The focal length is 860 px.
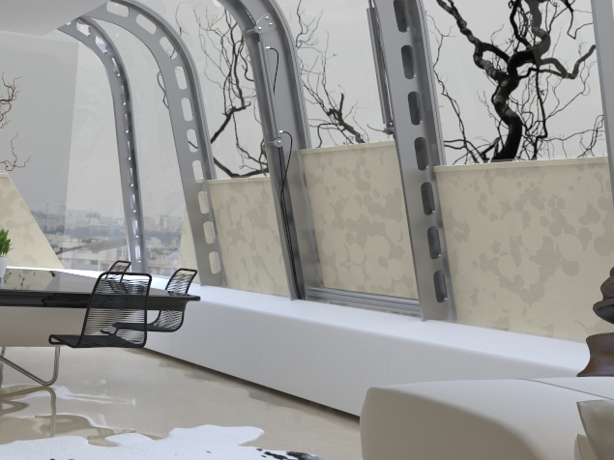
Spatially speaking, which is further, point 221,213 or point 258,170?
point 221,213

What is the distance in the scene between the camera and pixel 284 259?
685 cm

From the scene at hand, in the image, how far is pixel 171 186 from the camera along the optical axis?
892 centimetres

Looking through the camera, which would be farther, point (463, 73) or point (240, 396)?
point (240, 396)

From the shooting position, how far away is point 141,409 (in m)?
5.61

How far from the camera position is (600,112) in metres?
4.59

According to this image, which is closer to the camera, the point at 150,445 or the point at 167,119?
the point at 150,445

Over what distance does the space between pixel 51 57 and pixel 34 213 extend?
1.72 metres

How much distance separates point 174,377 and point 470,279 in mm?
2781

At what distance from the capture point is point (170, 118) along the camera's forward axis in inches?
313

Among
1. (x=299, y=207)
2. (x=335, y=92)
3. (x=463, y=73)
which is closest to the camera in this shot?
(x=463, y=73)

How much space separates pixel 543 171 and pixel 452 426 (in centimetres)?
357

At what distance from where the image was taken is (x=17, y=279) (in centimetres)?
615

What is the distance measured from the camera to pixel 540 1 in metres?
4.76

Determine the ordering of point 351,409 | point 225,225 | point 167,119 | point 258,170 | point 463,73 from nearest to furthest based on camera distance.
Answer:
point 463,73
point 351,409
point 258,170
point 225,225
point 167,119

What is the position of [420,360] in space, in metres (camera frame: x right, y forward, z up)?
(0.69, 5.26, -0.80)

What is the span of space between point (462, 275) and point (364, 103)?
1.45 metres

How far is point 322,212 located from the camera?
6.72m

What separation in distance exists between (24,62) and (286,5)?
3643 millimetres

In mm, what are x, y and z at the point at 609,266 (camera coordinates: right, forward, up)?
(1634, 4680, -196)

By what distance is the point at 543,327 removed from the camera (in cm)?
515

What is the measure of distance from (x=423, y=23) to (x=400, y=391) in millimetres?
4170

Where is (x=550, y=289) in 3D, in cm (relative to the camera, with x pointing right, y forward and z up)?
(142, 504, -35)
